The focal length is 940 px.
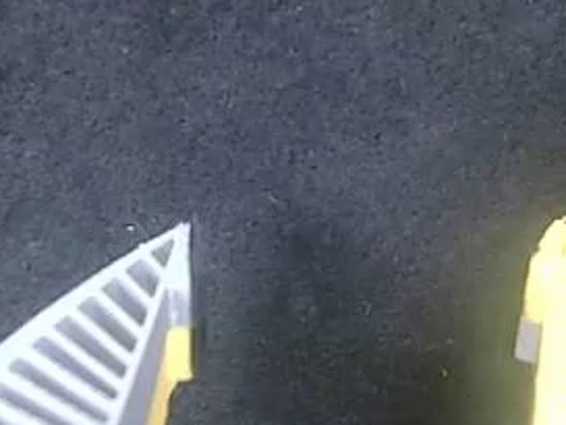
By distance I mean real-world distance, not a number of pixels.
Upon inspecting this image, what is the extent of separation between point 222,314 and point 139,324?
0.041 meters

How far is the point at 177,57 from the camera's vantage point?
0.144 m

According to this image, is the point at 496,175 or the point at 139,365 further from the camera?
the point at 496,175

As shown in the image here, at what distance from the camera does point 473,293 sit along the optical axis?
0.154 m

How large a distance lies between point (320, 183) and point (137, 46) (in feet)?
0.116

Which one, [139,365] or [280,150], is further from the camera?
[280,150]

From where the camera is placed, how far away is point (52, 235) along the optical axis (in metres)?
0.147

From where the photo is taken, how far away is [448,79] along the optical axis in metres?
0.148

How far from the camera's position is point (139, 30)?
0.468 feet

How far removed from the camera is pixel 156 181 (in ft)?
0.482

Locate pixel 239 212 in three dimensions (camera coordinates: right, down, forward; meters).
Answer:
(-0.007, 0.000, 0.149)

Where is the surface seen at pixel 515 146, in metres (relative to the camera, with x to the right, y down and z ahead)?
(0.037, -0.011, 0.150)

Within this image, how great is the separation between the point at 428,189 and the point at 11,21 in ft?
0.228

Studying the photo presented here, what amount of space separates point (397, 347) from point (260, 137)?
0.133 ft

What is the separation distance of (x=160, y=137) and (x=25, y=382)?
55mm

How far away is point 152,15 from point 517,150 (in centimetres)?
6.2

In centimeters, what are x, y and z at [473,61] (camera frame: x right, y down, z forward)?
(3.0, -2.4, 14.8)

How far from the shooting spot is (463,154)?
150 mm

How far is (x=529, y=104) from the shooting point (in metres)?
0.150

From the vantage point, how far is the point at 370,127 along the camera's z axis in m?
0.148
